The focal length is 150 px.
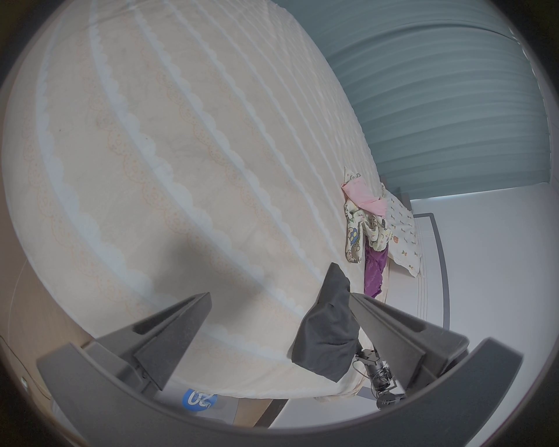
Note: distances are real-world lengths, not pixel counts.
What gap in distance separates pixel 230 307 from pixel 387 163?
5.834 ft

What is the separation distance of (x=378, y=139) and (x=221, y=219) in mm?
1636

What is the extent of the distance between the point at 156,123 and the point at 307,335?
0.334 m

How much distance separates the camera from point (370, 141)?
121.6cm

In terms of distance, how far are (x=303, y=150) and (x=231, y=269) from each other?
0.241 metres

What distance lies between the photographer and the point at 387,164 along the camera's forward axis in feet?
4.227

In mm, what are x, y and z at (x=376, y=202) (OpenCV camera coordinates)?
(274, -59, 376)

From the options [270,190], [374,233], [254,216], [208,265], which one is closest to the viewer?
[208,265]

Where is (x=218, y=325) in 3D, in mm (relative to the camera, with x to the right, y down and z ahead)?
(-61, 102, 128)

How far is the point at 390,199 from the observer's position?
104.3 centimetres

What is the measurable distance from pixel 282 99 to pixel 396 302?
3.827 feet

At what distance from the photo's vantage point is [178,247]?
114 mm

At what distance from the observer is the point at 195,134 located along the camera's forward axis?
0.128 metres

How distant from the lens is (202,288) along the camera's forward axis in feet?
0.406

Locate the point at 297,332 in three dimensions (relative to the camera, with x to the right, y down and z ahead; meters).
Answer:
(0.029, 0.176, 0.210)

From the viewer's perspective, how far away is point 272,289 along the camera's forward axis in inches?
7.29

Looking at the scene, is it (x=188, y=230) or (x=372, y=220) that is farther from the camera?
(x=372, y=220)

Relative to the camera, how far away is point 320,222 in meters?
0.285

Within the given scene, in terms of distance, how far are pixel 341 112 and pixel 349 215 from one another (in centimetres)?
51.7

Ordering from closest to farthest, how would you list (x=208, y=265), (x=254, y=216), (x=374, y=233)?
1. (x=208, y=265)
2. (x=254, y=216)
3. (x=374, y=233)

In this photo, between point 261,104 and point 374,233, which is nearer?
point 261,104

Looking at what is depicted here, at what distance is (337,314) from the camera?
251 mm

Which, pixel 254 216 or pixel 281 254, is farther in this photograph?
pixel 281 254
